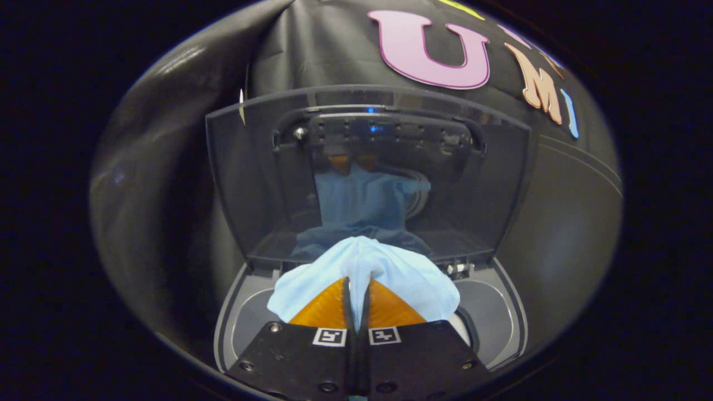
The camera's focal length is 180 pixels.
> Next, the distance between pixel (419, 230) and pixel (326, 223). Use centimeters.
10.1
> Work out which of pixel (280, 133) and pixel (425, 187) is closer to the camera.
pixel (280, 133)
> Please tell me the depth of pixel (419, 230) as seen from the camera. Use centimeters.
19.2
